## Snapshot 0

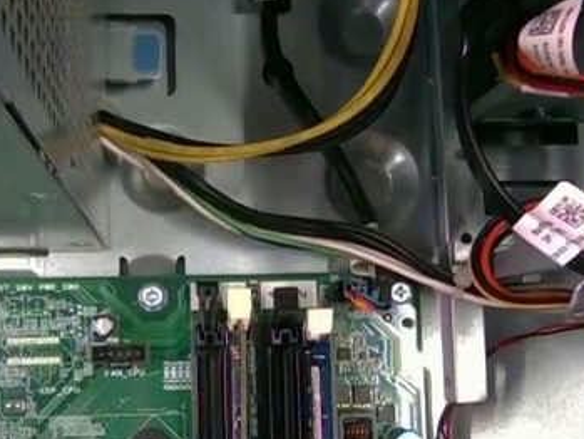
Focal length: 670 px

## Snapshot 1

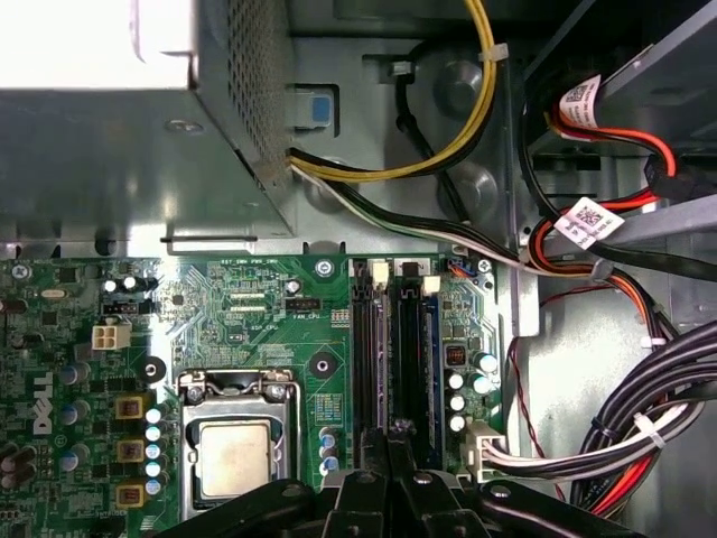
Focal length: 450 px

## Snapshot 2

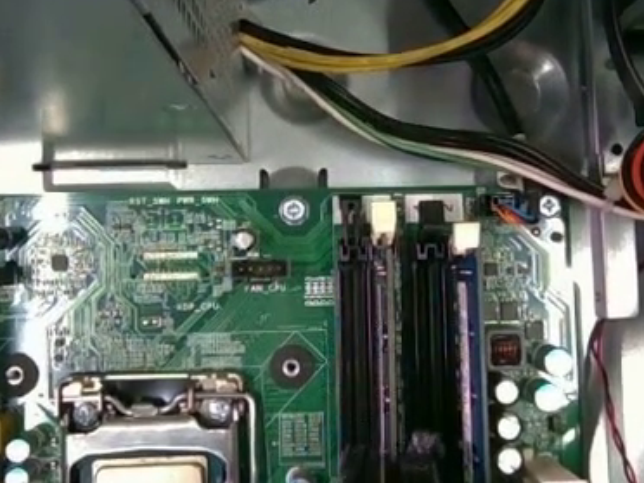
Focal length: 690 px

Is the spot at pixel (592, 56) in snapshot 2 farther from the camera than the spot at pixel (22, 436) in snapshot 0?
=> yep
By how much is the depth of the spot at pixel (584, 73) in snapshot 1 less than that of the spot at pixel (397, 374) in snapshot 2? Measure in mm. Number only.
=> 39
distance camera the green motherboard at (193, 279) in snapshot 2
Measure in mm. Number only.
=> 193
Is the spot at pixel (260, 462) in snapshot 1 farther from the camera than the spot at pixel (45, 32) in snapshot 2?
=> yep
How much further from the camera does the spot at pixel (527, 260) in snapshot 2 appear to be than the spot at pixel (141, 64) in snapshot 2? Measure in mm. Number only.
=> 97
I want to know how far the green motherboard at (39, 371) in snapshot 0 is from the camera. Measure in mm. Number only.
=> 178
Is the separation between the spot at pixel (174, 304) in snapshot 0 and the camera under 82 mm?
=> nope
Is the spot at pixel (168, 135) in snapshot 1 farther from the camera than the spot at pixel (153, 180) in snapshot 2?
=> nope
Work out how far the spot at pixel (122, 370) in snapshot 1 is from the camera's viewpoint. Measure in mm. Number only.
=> 194
